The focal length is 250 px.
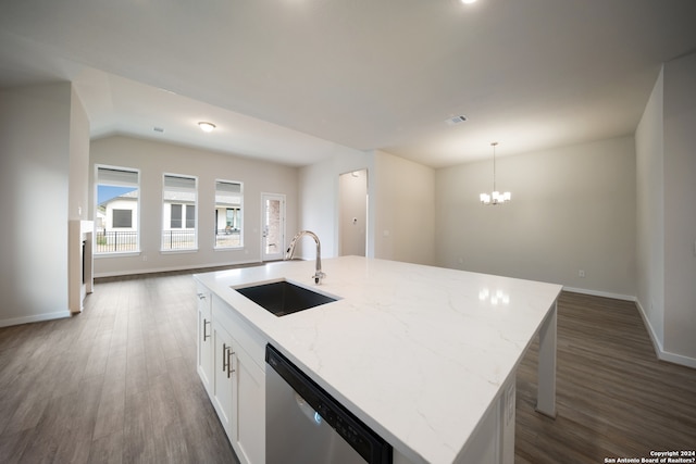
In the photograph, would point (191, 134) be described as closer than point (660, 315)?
No

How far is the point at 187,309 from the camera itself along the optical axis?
11.4ft

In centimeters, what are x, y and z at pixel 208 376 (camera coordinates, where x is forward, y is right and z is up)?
(170, -96, -100)

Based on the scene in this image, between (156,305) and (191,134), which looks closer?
(156,305)

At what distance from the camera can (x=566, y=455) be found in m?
1.38

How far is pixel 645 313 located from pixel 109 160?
9.53 m

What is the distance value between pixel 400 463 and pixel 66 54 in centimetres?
378

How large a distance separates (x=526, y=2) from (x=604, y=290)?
4.83 metres

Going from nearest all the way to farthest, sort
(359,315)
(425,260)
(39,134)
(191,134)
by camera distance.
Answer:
(359,315) < (39,134) < (191,134) < (425,260)

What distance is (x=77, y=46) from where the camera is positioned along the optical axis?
210cm

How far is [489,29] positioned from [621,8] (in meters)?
0.82

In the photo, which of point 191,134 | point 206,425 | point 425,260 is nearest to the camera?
point 206,425

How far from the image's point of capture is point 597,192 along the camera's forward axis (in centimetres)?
427

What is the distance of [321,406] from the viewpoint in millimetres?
668

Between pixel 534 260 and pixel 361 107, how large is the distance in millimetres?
4511

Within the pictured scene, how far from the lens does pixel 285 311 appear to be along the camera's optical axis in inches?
71.7

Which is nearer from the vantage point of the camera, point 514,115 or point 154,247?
point 514,115

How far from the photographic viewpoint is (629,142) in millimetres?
4008

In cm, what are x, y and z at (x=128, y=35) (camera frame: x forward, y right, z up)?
(197, -175, 158)

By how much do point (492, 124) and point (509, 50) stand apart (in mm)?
1686

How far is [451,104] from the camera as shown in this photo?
305 cm

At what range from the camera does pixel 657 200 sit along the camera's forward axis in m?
2.50

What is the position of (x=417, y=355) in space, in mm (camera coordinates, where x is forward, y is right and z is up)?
(751, 211, -378)
